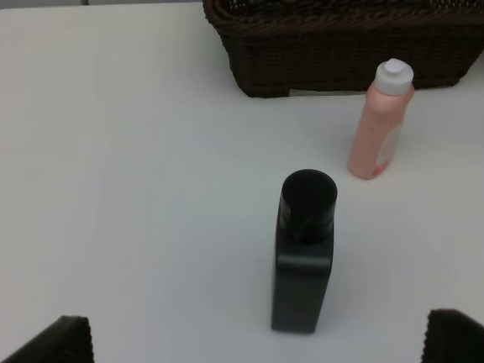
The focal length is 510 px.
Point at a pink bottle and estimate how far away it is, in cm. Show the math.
Pixel: (389, 94)
Edges: (362, 113), (401, 125)
Size in the image = √((401 − 362)² + (125 − 113)²) = 41 px
Real size ≈ 3.2 cm
Depth = focal length × real size ÷ size in the image = 510 × 3.2 ÷ 41 = 39.8 cm
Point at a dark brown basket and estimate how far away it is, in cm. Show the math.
Pixel: (285, 45)
Edges: (226, 48), (482, 48)
Size in the image = 482 − 226 = 256 px
Real size ≈ 24.2 cm
Depth = focal length × real size ÷ size in the image = 510 × 24.2 ÷ 256 = 48.2 cm
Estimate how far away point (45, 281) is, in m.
0.402
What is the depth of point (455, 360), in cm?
10.5
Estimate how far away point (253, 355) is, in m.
0.368
